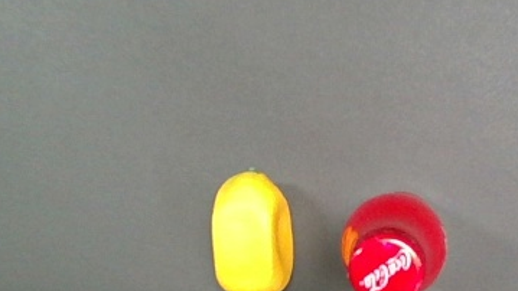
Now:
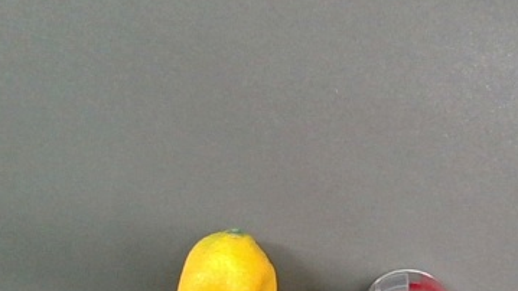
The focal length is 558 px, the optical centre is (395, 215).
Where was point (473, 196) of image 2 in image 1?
[441, 126]
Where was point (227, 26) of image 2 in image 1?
[229, 14]
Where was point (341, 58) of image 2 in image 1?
[321, 28]
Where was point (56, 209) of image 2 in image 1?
[110, 177]
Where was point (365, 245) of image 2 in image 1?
[359, 176]
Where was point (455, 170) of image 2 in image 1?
[423, 106]
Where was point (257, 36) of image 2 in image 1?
[253, 19]
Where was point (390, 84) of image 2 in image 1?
[363, 44]
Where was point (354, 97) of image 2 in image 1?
[335, 58]
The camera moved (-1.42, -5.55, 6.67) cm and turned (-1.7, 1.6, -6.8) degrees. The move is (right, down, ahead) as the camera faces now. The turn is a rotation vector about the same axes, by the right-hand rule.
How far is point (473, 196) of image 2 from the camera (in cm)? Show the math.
Same point in image 1: (441, 126)
Lens distortion: small
With the camera's turn undone = (441, 126) rotated by (1.7, -1.6, 6.8) degrees = (437, 114)
Disparity in y = 114 - 196 = -82 px
Pixels from centre = 114 - 215 = -101 px
Depth = (focal length * move down - pixels from centre * move ahead) / disparity = (558 * (-5.55) - (-101) * 6.67) / (-82) = (-3096.9 - (-673.67)) / (-82) = -2423.23 / (-82) = 29.6 cm
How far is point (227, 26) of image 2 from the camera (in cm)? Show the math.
Same point in image 1: (229, 14)
Lens distortion: small
With the camera's turn undone = (229, 14) rotated by (1.7, -1.6, 6.8) degrees = (236, -26)
Disparity in y = -26 - 26 = -52 px
Pixels from centre = -26 - 215 = -241 px
Depth = (focal length * move down - pixels from centre * move ahead) / disparity = (558 * (-5.55) - (-241) * 6.67) / (-52) = (-3096.9 - (-1607.47)) / (-52) = -1489.43 / (-52) = 28.6 cm
